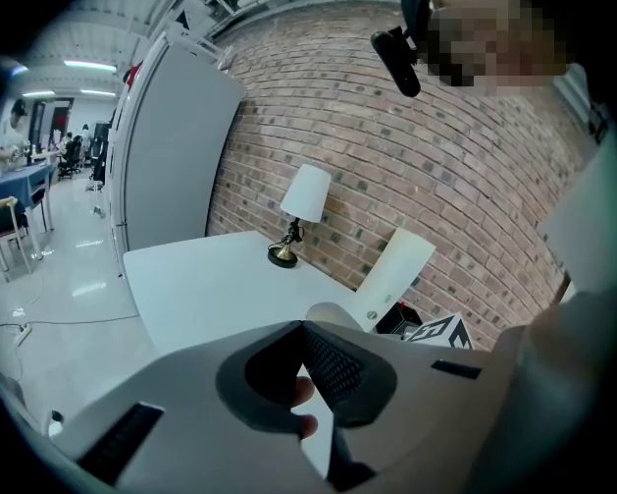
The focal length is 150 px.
Compute the depth of pixel (263,258) in camera coordinates. Roughly is fine.
Looking through the camera, pixel (263,258) is about 583 millimetres away.
Give the 3D distance separating pixel (263,184) and pixel (263,258). Roughly is fine.
The distance of pixel (263,184) from pixel (263,258) is about 408 millimetres.
What's the range from the camera to pixel (228,189)? Roughly is fine.
From the lens, pixel (228,189) is about 836 millimetres away.
So how far away from us is pixel (282,311) in this picture? Roughly is fine.
The depth at pixel (282,311) is 384 millimetres.
Pixel (263,184) is how far from the camera? Roughly is fine.
The camera sees pixel (263,184) at a depth of 724 millimetres.
Which is the more distant of pixel (334,210) and pixel (199,243)?
Of pixel (334,210) and pixel (199,243), the one farther from the camera is pixel (334,210).
